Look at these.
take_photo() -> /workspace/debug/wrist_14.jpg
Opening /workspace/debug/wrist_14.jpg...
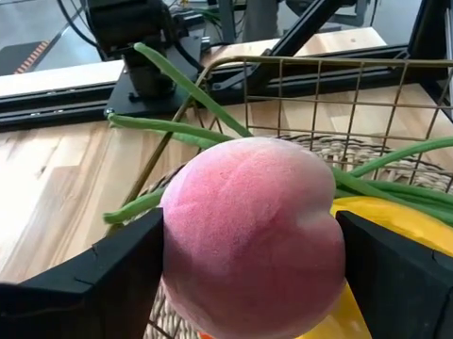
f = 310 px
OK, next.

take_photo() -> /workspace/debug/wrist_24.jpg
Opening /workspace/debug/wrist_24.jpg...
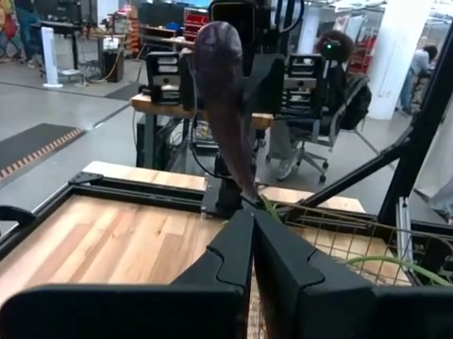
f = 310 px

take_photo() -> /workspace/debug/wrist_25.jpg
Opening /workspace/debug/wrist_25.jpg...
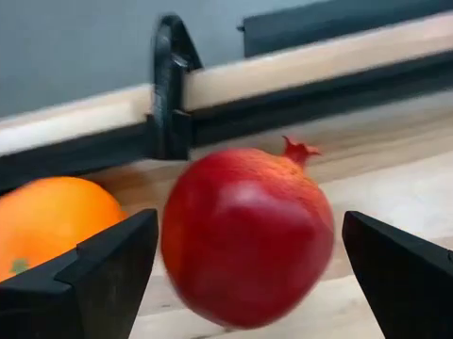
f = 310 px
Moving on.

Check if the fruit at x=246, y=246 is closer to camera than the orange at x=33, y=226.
Yes
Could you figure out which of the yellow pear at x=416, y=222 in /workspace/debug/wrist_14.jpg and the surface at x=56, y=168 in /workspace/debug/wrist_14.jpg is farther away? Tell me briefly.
The more distant is the surface at x=56, y=168 in /workspace/debug/wrist_14.jpg.
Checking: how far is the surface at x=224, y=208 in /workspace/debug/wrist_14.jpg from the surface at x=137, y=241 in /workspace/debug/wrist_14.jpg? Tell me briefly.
Estimated: 2.5 cm.
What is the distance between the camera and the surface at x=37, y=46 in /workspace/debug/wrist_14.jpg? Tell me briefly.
About 295.7 cm from the camera.
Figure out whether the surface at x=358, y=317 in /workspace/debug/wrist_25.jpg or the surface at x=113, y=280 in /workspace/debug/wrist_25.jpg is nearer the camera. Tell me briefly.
The surface at x=113, y=280 in /workspace/debug/wrist_25.jpg, it seems.
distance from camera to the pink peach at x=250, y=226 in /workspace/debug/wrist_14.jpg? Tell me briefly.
8.3 cm.
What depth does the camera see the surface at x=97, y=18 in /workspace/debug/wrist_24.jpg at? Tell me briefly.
Roughly 507.2 cm from the viewpoint.
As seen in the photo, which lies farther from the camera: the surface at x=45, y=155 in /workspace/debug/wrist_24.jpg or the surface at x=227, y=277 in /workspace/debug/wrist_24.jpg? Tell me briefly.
I think the surface at x=45, y=155 in /workspace/debug/wrist_24.jpg.
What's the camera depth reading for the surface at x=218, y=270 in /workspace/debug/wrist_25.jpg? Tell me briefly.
Roughly 11.7 cm from the viewpoint.
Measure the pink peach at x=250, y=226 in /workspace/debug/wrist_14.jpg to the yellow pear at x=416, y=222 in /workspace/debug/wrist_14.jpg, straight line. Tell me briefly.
Best guess: 17.6 cm.
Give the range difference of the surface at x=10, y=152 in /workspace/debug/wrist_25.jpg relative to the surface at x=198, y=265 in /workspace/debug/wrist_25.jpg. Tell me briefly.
by 5.8 cm
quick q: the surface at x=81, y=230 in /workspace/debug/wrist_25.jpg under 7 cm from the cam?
No
